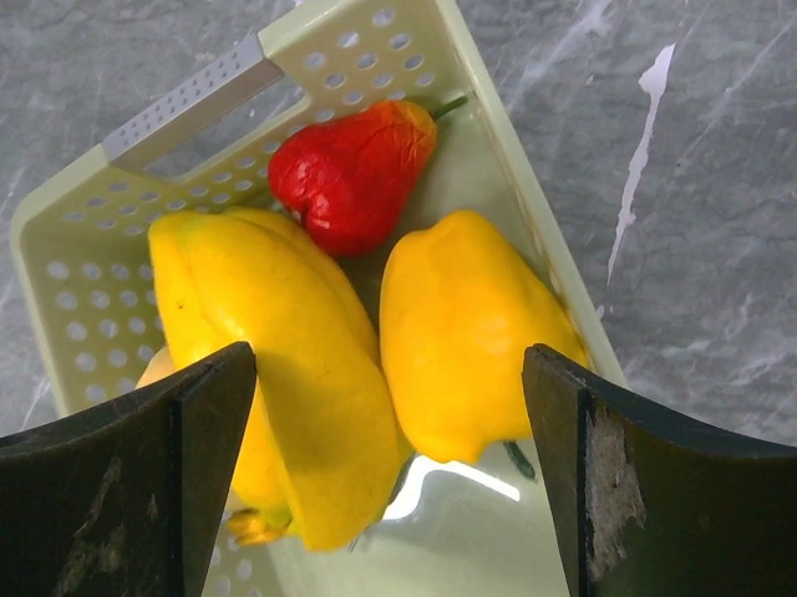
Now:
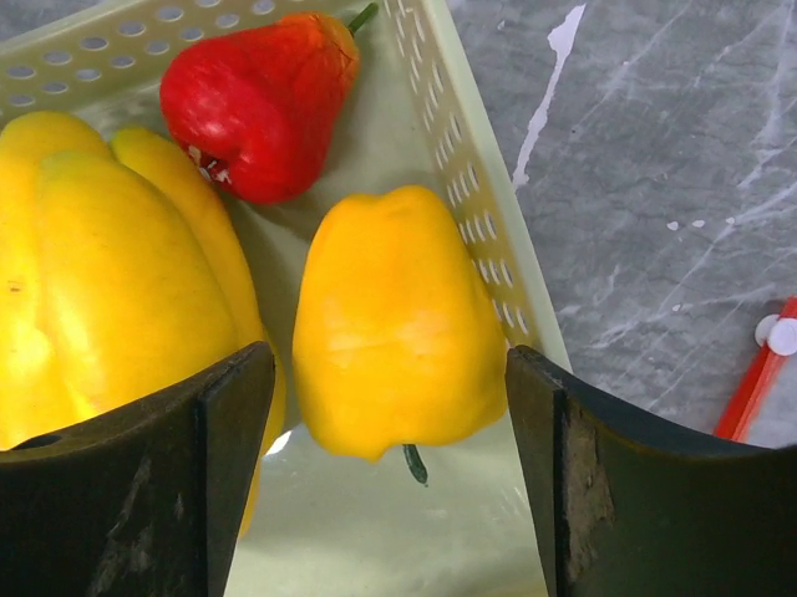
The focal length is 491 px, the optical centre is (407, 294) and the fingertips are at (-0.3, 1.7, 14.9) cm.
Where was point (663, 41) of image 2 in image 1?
[768, 60]
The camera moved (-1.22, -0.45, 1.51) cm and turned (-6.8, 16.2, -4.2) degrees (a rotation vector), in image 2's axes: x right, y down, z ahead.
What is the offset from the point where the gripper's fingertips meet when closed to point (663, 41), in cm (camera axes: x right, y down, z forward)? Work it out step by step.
Same point in image 1: (768, 60)
Lens distortion: small
With the camera's turn undone = (768, 60) rotated by (6.8, -16.2, 4.2) degrees = (616, 47)
Parallax in x = 616 - 663 = -47 px
Pixels from centre = 616 - 407 = 209 px
Depth = (focal length * move right - pixels from centre * move ahead) / parallax = (491 * (-1.22) - 209 * 1.51) / (-47) = (-599.02 - 315.59) / (-47) = -914.61 / (-47) = 19.5 cm
Right of the camera: about 10.3 cm
Down from the camera: about -10.2 cm
Offset = (right, down, depth) - fingertips = (10.3, -10.2, 19.5) - (-0.3, 1.7, 14.9) = (10.6, -11.9, 4.6) cm
Between the fingers? no
